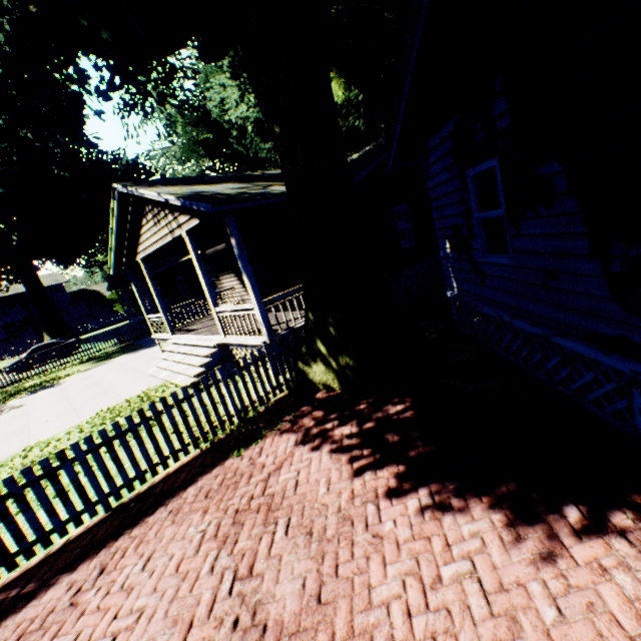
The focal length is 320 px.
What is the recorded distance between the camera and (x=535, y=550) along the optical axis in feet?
9.39

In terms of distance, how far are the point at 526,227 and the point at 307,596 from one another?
5079mm

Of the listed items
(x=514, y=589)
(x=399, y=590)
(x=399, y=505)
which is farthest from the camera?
(x=399, y=505)

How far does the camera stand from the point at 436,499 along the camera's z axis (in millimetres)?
3650

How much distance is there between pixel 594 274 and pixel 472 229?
2767 millimetres

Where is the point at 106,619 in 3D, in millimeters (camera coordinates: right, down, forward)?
(-2256, 3154, 3381)

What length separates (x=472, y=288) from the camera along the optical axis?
6.70 meters

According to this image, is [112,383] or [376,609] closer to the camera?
[376,609]

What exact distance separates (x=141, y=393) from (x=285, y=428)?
23.5 ft

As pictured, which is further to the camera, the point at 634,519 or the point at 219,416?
the point at 219,416

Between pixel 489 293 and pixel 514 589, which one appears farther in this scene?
pixel 489 293

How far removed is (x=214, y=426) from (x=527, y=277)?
602 cm

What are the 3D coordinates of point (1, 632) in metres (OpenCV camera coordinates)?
(-3.57, 3.49, 3.58)

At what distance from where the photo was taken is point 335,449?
503 cm

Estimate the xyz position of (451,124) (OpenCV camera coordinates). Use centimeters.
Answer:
(232, -348, 569)

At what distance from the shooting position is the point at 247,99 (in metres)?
15.2

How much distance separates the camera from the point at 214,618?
3078 millimetres

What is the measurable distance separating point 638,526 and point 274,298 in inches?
293

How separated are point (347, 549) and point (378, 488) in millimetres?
854

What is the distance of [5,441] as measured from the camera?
9.98 m

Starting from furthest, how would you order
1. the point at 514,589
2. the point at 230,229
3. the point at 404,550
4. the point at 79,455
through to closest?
1. the point at 230,229
2. the point at 79,455
3. the point at 404,550
4. the point at 514,589

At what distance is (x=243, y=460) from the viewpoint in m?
5.43

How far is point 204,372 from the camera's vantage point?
10.1 meters
